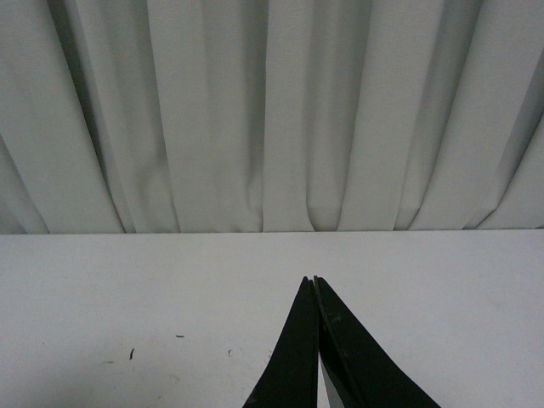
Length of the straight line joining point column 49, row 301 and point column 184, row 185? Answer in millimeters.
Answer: I get 241 millimeters.
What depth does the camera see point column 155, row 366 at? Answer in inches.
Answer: Depth: 14.6 inches.
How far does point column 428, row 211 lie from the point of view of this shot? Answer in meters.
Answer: Maybe 0.556 meters.
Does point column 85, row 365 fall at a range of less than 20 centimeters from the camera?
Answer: no
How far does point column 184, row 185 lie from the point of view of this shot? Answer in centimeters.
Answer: I'd say 51.6 centimeters.
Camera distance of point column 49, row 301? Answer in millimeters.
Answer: It's roughly 457 millimeters from the lens.
